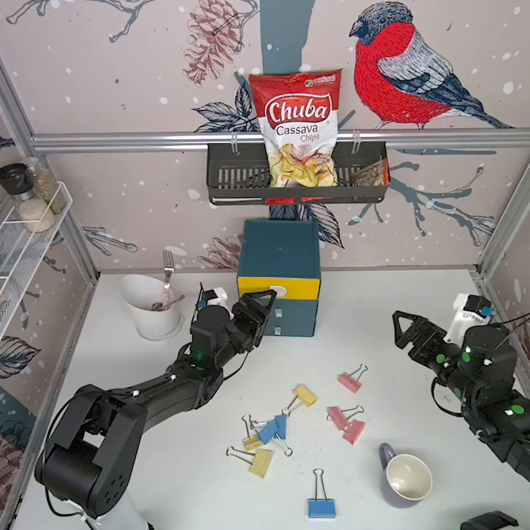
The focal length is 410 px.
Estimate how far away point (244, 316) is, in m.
0.791
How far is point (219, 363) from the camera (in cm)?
74.5
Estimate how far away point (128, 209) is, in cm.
112.0
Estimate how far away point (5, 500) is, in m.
0.874
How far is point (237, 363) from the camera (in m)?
0.783
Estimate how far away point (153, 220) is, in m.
1.159
